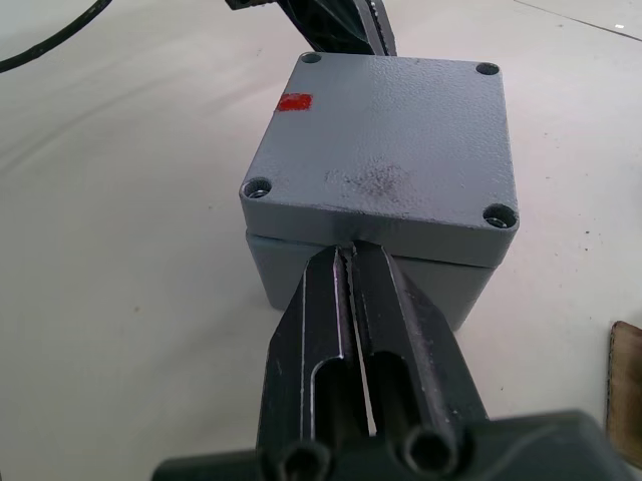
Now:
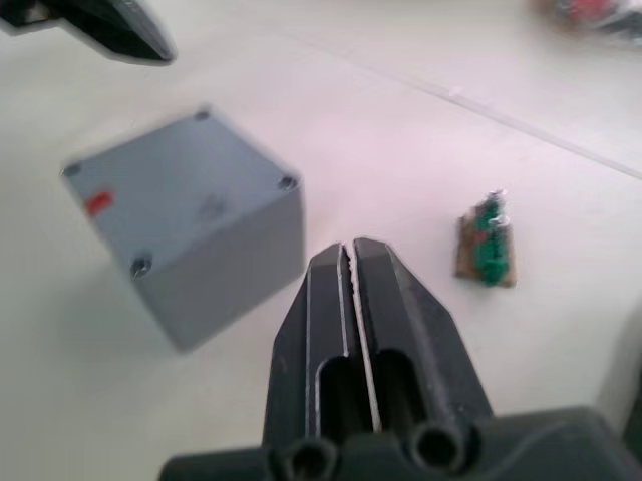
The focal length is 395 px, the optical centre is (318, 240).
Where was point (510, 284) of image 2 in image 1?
out of view
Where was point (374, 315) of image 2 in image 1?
on the gripper
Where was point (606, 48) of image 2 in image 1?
out of view
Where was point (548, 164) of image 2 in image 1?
out of view
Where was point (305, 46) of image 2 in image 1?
out of view
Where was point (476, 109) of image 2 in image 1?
out of view
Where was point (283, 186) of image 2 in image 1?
moved
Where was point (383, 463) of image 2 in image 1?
on the gripper
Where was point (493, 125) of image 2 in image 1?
out of view
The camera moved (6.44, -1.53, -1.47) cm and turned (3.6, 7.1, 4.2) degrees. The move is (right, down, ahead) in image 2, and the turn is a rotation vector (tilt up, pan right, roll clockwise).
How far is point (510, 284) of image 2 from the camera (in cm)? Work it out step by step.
Same point in image 1: out of view, so can't triangulate
Depth ≈ 19.5 cm
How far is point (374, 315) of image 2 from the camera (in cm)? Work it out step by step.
Same point in image 1: it moves with the camera, so can't triangulate
Depth ≈ 6.8 cm
